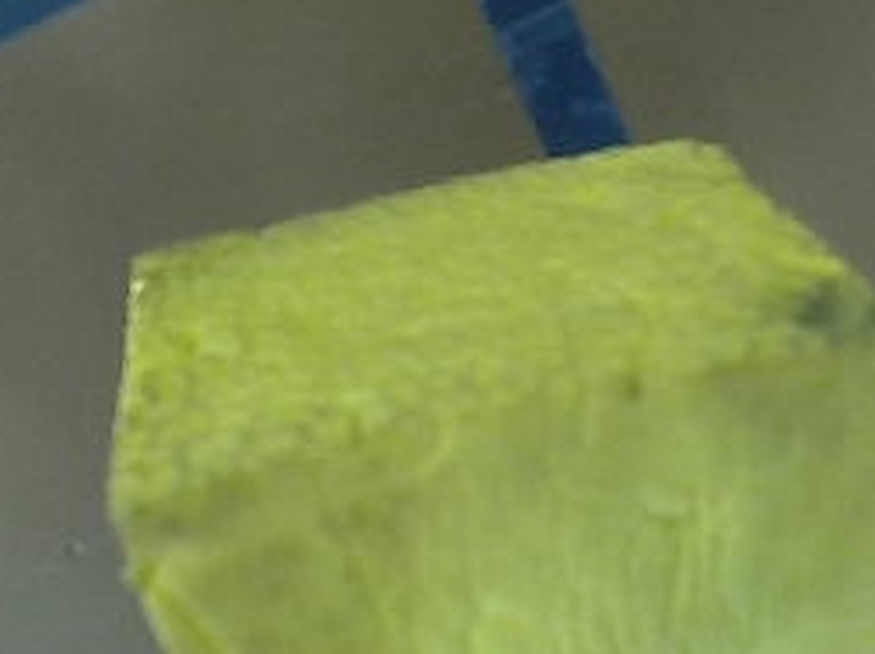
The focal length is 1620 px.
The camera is 0.181 m above the work surface.
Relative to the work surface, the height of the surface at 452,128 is 0.000 m.
